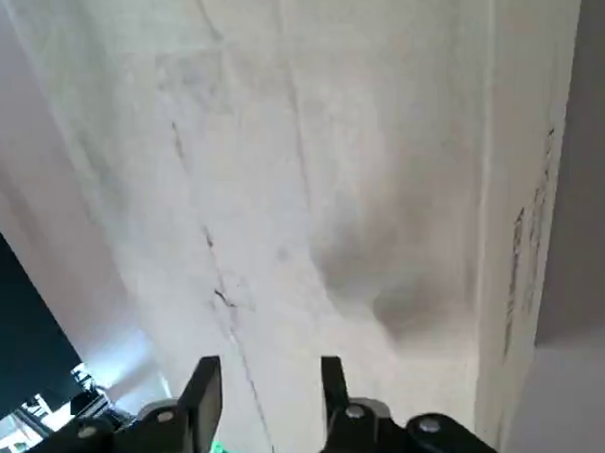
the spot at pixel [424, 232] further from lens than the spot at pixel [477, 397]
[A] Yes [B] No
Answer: [B]
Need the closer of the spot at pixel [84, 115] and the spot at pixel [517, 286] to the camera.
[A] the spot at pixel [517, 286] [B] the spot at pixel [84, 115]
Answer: [A]
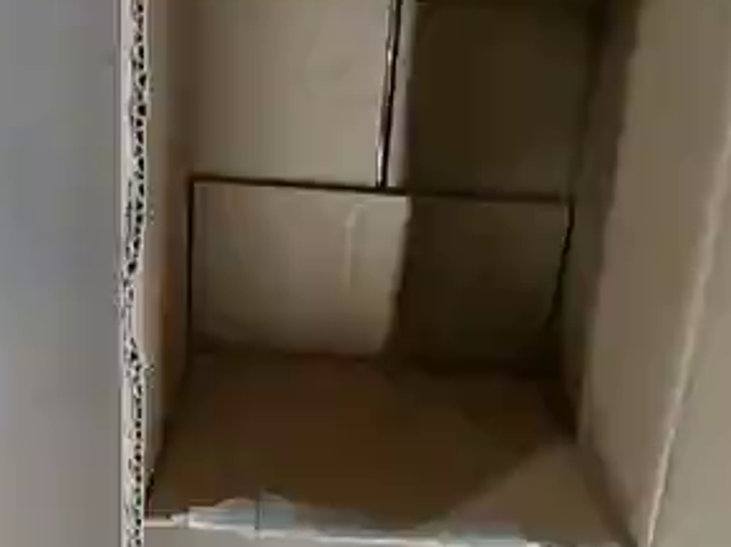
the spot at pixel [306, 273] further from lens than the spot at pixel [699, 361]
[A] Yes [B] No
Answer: [A]
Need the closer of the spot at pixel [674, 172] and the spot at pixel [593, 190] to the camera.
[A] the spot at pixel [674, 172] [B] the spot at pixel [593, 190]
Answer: [A]
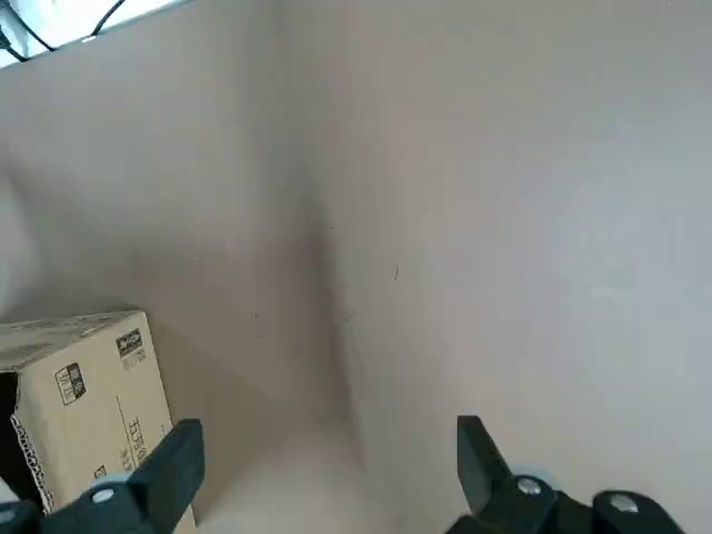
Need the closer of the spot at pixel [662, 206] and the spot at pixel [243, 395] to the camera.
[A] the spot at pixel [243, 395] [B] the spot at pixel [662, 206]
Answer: [B]
